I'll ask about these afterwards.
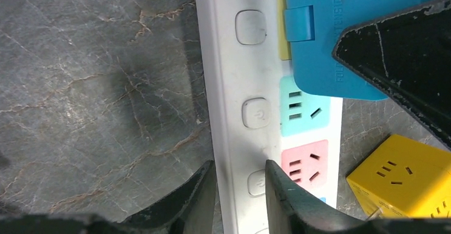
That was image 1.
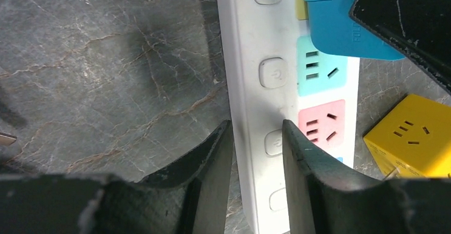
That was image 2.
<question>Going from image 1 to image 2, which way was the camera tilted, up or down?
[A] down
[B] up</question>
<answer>A</answer>
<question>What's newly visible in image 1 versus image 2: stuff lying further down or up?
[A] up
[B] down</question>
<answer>A</answer>
